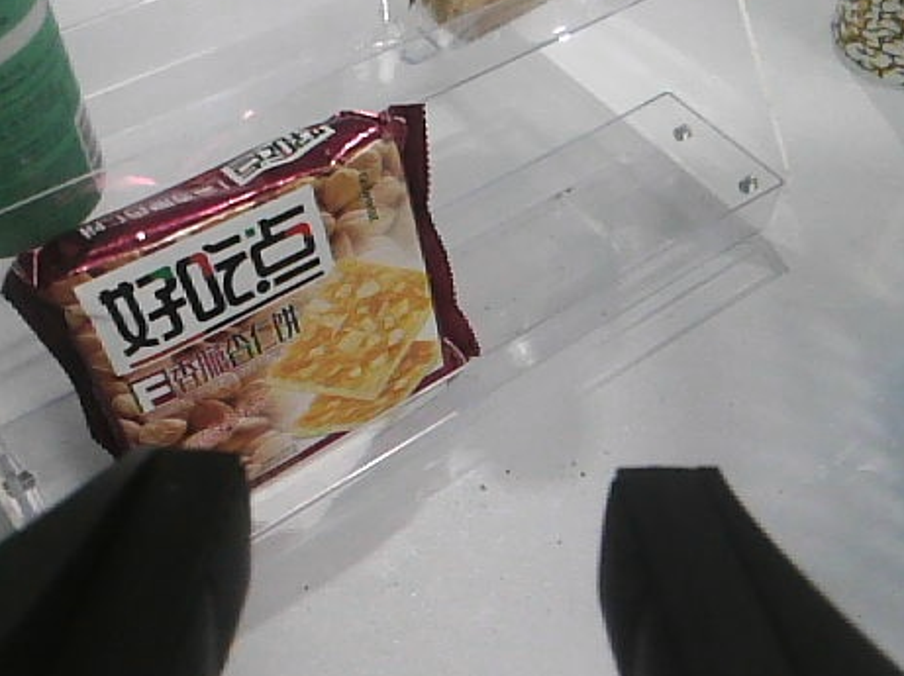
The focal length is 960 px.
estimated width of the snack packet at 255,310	135 mm
